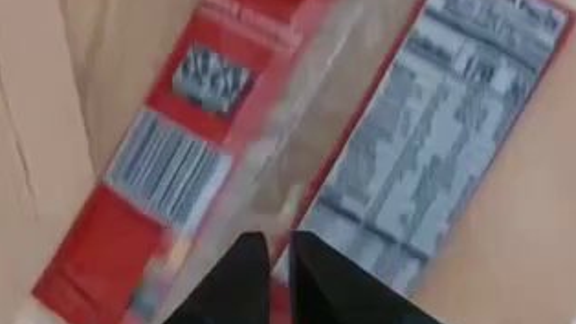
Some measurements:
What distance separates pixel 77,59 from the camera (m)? It's about 0.205 metres away.
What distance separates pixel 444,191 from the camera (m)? It's about 0.183 metres away.
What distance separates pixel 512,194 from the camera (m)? It's about 0.184 metres away.
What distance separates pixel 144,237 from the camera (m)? It's about 0.189 metres away.
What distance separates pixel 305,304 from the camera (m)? It's about 0.094 metres away.
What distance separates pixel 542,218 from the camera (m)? It's about 0.182 metres away.
